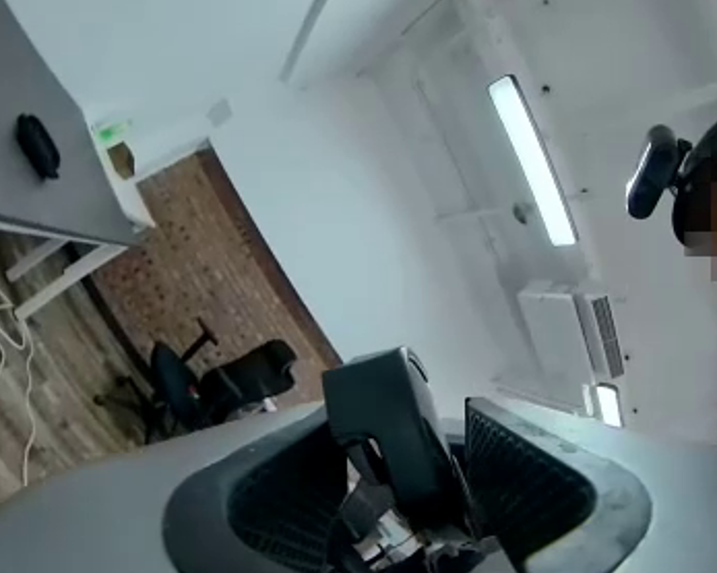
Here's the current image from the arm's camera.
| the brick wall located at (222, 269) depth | 2.58 m. |
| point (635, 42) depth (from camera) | 1.09 m. |
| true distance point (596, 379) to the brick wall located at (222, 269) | 3.39 m. |
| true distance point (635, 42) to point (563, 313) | 1.99 m. |
